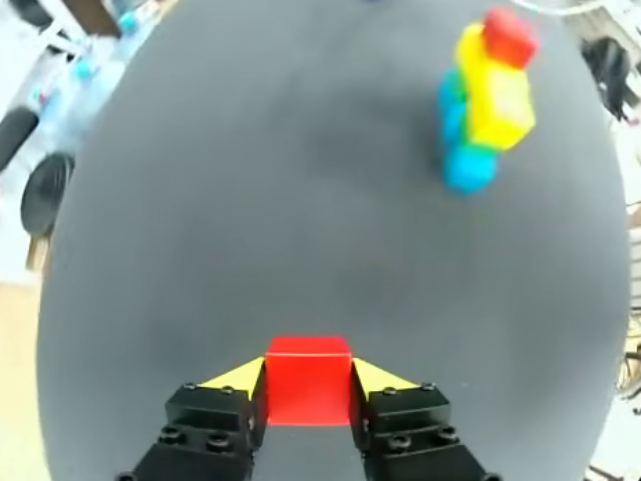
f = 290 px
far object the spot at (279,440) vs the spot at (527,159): The spot at (527,159).
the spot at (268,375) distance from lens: 3.9 inches.
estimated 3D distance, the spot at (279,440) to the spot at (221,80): 12.5 inches.
